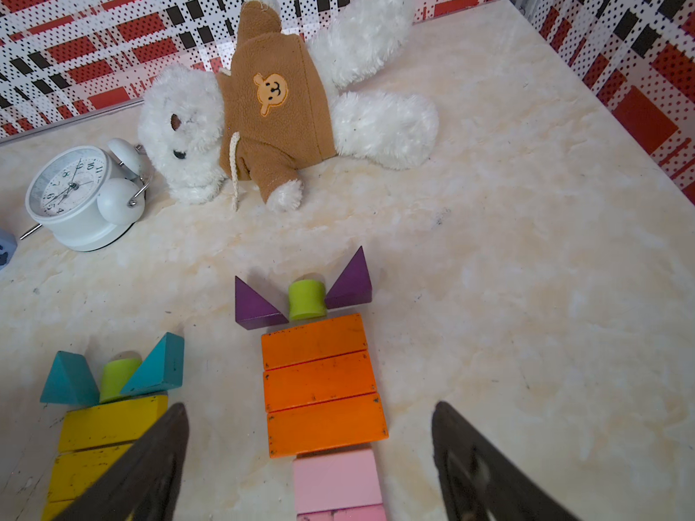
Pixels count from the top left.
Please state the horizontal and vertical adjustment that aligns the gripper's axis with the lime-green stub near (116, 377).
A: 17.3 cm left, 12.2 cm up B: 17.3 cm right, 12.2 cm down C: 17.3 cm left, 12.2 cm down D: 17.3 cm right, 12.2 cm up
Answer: C
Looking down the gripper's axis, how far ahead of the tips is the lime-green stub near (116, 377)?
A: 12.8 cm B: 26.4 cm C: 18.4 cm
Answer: A
